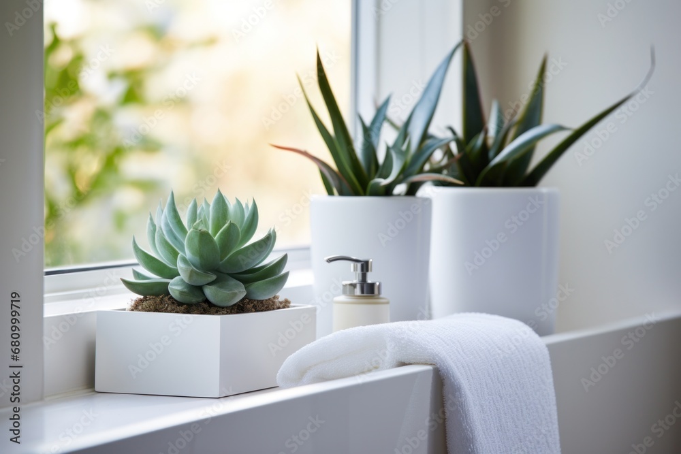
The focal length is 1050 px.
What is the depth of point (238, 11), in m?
1.29
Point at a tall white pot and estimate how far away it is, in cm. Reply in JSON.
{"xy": [496, 253], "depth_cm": 117.4}
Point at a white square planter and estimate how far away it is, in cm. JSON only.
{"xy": [197, 350], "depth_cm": 94.7}
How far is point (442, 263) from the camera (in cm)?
121.6
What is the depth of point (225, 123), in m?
1.29
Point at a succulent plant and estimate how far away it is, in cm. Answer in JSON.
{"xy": [507, 136], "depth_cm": 130.2}
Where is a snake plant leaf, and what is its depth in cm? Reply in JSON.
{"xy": [340, 126], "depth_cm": 114.5}
